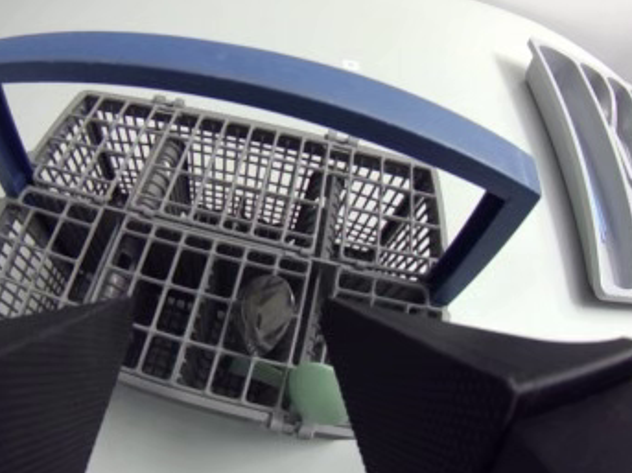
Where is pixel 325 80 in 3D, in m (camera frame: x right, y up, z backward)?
(0.003, 0.040, -0.103)

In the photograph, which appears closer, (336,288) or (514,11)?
(336,288)

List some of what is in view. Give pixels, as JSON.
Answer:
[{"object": "grey perforated plastic cutlery basket", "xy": [190, 177]}]

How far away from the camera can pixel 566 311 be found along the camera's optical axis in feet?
1.144

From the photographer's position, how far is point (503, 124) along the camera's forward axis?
45.4 centimetres

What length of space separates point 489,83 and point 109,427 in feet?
1.806

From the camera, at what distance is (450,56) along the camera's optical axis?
19.77 inches

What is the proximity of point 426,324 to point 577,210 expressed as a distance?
1.358 ft

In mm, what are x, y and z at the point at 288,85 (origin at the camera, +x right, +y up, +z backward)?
(-6, 37, -99)

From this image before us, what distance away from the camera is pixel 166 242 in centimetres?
17.4

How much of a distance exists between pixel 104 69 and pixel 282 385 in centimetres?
13.0

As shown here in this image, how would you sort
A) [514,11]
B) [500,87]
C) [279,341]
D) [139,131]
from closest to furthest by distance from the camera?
[279,341]
[139,131]
[500,87]
[514,11]

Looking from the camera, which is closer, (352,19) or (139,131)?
(139,131)

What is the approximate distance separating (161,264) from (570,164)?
43.9 centimetres

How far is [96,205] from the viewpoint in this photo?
6.84 inches

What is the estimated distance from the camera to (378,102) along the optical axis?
0.105m

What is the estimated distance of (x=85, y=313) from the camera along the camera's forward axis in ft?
0.279

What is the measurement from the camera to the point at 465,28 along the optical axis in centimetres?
55.4
